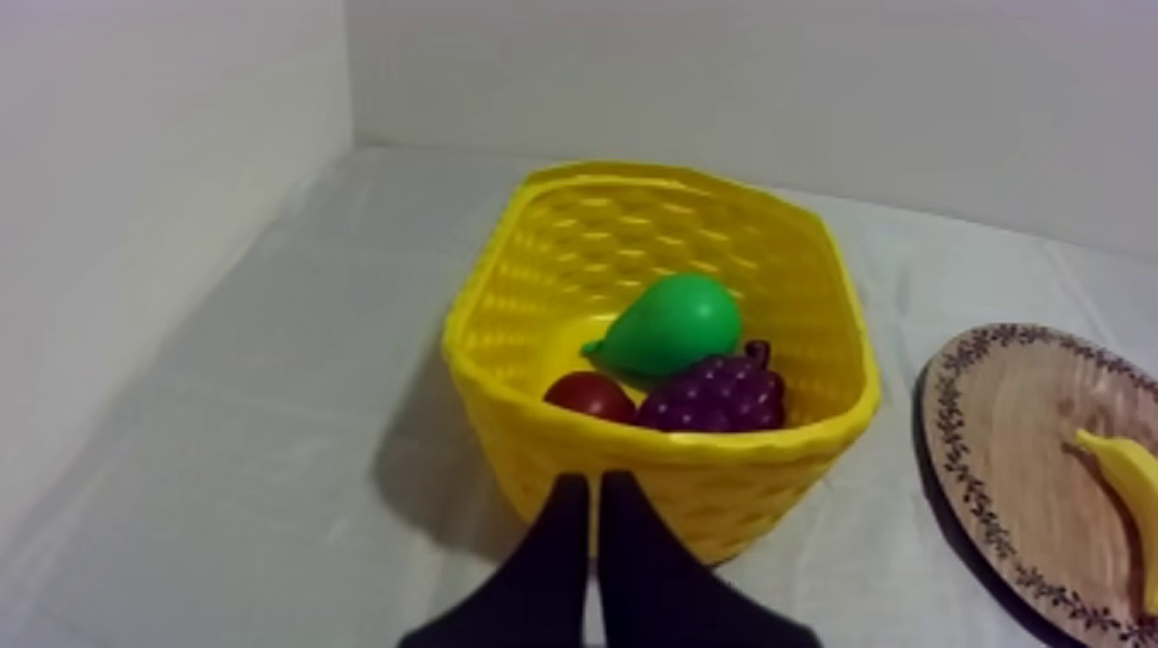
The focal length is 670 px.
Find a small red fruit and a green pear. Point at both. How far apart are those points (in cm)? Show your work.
Small red fruit: at (585, 392), depth ~ 32.8 cm
Green pear: at (678, 326), depth ~ 37.6 cm
Gap across the image ~ 6.2 cm
Depth gap = 37.6 - 32.8 = 4.8 cm
Straight-line distance = sqrt(gap across the image**2 + depth gap**2) = sqrt(6.2**2 + 4.8**2) = 7.8 cm
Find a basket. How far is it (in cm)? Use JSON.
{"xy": [609, 226], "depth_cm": 42.2}
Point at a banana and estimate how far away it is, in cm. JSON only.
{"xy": [1127, 462], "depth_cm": 31.8}
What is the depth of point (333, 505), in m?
0.326
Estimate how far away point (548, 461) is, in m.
0.239
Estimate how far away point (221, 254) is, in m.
0.494
